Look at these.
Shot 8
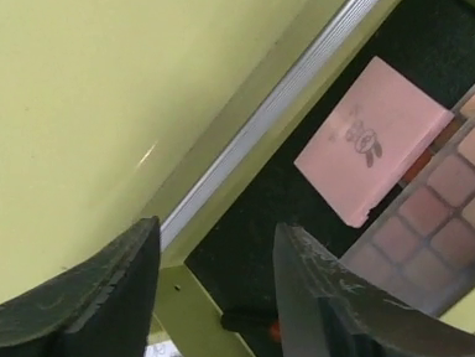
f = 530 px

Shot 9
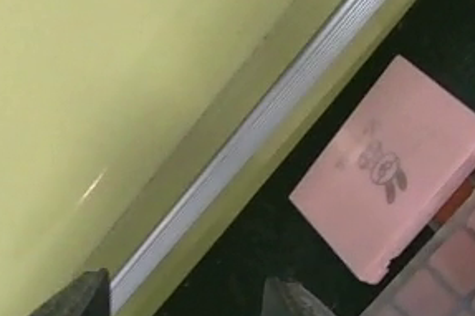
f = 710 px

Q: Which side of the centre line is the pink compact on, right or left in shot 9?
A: Right
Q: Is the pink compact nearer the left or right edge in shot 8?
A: Right
